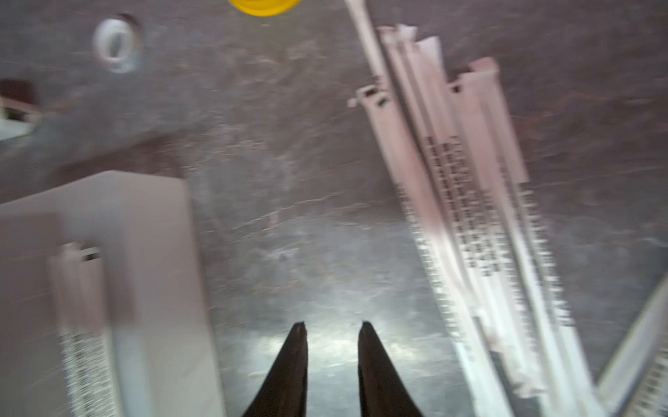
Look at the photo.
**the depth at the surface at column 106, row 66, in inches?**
~9.6 inches

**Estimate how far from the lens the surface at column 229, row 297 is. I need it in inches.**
~8.3 inches

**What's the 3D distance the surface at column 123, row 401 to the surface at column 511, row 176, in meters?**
~0.401 meters

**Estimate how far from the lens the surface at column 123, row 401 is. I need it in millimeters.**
~237 millimeters

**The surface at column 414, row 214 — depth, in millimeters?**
~177 millimeters

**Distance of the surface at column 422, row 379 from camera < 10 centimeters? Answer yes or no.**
No

